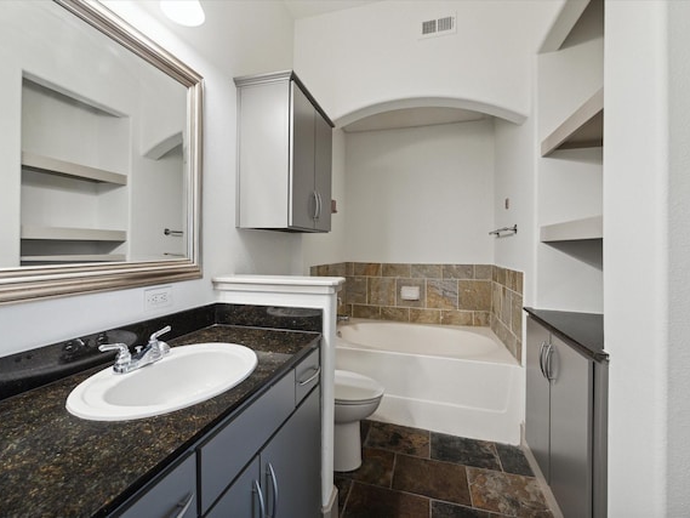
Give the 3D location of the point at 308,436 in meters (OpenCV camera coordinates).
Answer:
(-0.15, 0.70, 1.25)

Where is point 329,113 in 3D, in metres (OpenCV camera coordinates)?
(-0.13, -1.16, 2.51)

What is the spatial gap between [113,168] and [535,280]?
7.50 feet

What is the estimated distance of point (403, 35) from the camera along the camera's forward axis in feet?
7.71

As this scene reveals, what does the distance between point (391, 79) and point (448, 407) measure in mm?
2438

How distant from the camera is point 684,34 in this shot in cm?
91

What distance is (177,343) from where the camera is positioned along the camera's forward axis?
1212mm

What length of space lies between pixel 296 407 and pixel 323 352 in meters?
0.32

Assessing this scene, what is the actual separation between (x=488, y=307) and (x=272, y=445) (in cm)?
281

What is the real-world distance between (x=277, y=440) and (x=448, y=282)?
2731mm

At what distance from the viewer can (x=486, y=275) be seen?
327 centimetres

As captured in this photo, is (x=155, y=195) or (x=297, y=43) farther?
(x=297, y=43)

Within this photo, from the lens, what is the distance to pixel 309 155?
1.89 meters

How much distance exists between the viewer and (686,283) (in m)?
0.91

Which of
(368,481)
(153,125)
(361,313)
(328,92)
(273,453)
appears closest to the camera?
(273,453)

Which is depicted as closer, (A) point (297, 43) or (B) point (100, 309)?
(B) point (100, 309)

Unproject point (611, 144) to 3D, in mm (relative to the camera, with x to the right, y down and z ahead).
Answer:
(976, -419, 1204)

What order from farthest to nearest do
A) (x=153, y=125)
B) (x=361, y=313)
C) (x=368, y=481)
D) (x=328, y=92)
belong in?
(x=361, y=313), (x=328, y=92), (x=368, y=481), (x=153, y=125)

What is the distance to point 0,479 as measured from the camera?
0.49m

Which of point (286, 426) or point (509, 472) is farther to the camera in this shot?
point (509, 472)

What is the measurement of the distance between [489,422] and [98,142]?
2.67 m

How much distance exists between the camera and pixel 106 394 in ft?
2.69

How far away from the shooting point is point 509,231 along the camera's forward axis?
8.61ft
